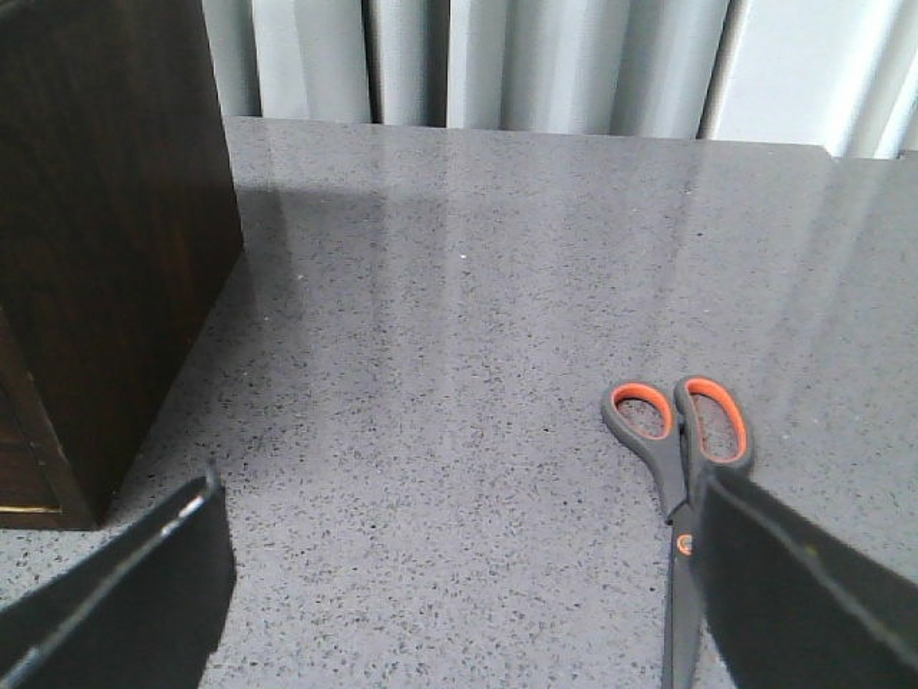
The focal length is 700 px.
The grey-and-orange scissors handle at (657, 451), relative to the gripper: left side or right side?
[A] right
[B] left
A

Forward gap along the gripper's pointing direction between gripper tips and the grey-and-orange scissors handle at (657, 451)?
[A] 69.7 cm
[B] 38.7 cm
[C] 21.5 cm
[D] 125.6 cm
C

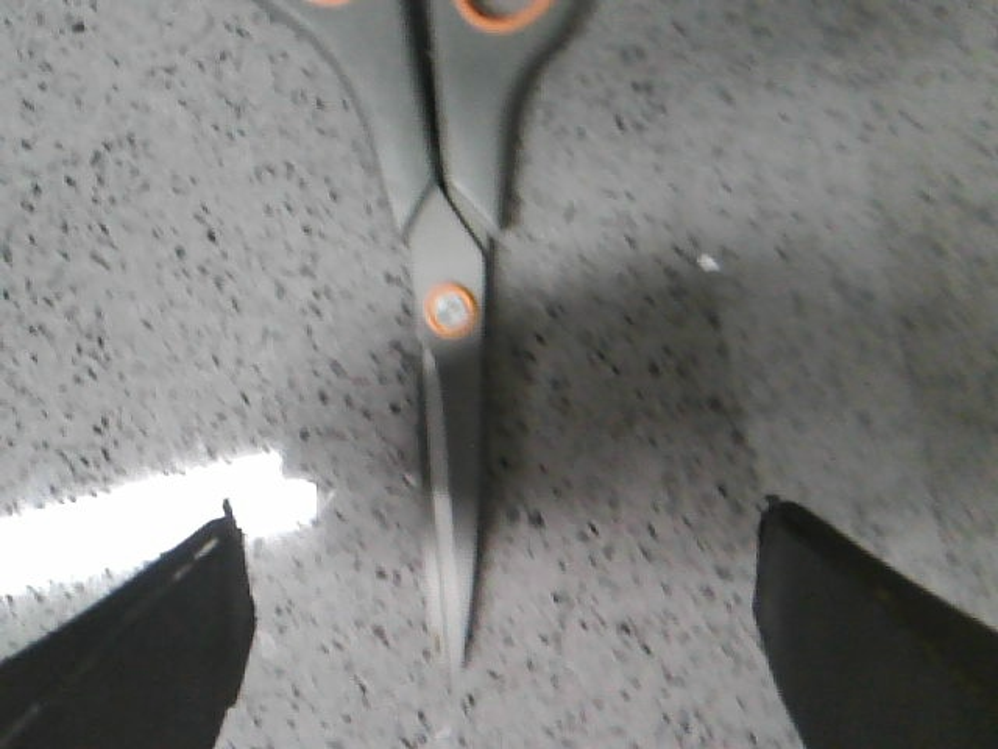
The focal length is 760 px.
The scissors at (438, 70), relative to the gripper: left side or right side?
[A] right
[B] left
B

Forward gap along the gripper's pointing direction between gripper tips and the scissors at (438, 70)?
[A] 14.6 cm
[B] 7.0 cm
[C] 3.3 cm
B

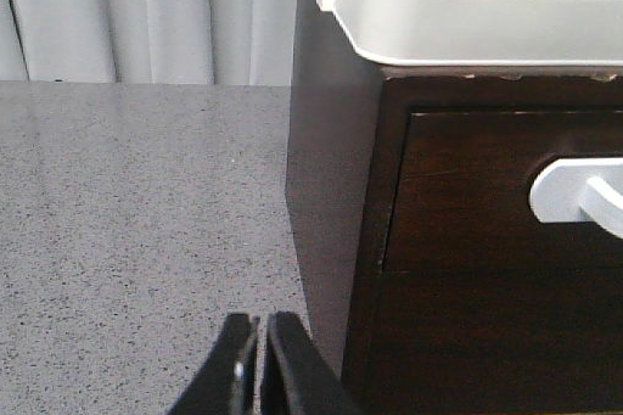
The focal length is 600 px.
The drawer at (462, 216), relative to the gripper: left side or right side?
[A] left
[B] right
B

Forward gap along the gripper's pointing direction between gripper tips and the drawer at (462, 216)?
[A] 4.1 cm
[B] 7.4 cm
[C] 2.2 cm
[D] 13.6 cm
D

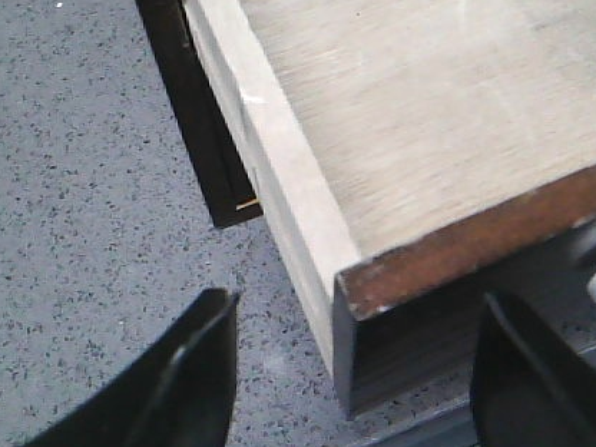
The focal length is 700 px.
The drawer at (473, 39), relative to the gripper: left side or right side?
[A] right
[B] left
A

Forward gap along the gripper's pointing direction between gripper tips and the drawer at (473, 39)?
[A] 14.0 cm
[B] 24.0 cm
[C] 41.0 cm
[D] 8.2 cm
A

